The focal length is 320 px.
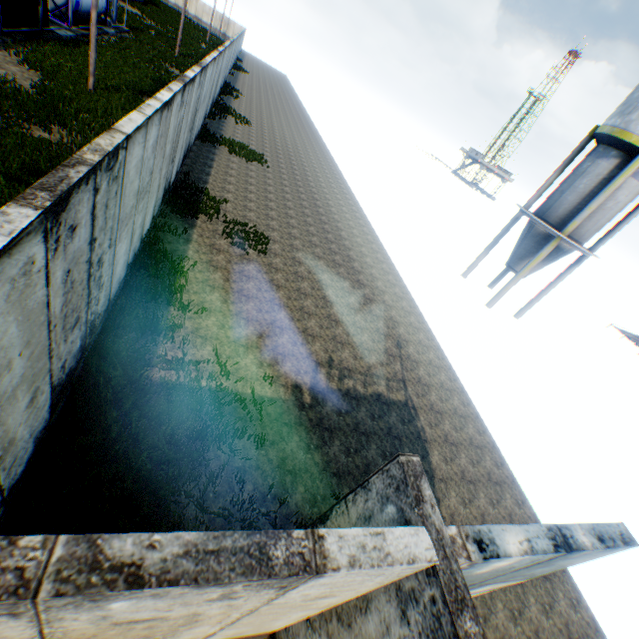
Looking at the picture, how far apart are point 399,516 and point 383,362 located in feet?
25.8

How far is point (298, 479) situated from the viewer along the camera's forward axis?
240 inches

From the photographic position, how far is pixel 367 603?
2.50 meters

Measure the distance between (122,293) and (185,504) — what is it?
16.0 ft

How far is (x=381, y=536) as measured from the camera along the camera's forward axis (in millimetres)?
2037

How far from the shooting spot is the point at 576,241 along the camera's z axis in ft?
55.8

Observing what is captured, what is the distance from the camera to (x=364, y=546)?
195 centimetres

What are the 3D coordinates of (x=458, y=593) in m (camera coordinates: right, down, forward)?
(0.87, 1.72, 2.00)

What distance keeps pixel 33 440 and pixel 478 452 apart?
32.5ft

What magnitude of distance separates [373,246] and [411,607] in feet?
55.2

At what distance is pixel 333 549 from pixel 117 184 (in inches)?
208

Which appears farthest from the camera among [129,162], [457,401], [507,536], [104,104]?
[104,104]

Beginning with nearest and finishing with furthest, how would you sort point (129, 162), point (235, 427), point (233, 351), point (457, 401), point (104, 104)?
point (129, 162) → point (235, 427) → point (233, 351) → point (457, 401) → point (104, 104)

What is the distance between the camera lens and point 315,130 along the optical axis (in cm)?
3722

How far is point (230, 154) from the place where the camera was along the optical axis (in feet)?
57.2

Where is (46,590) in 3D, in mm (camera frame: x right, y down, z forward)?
(-1075, 1067, 1258)

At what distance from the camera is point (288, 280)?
1106cm

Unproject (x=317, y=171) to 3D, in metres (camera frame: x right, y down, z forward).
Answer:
(-0.19, -11.06, 23.84)

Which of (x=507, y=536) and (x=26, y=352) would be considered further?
(x=26, y=352)

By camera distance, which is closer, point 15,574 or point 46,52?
point 15,574

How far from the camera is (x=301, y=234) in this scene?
14.3m

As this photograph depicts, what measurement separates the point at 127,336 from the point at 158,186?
13.9 ft
